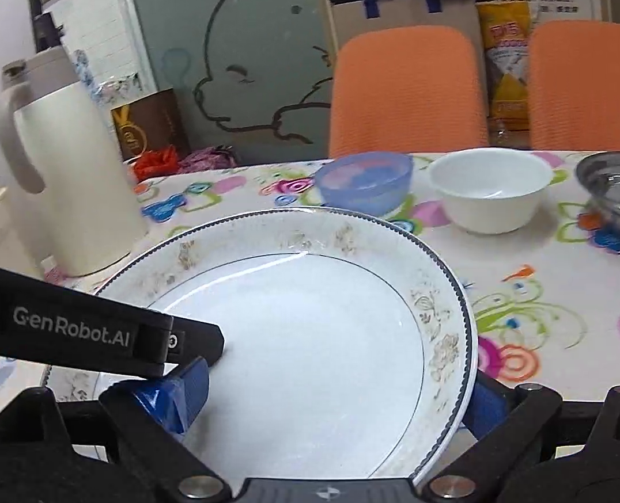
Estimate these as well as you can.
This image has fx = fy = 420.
Question: From the camera, how far is point (310, 134)? Round it.
Answer: About 162 cm from the camera.

Question: From the camera, how far is point (392, 77)? Round it.
Answer: About 90 cm from the camera.

Question: From the camera, how far is point (534, 351)? Round it.
Answer: About 23 cm from the camera.

Question: From the camera, how far is point (353, 4)? Round it.
Answer: About 109 cm from the camera.

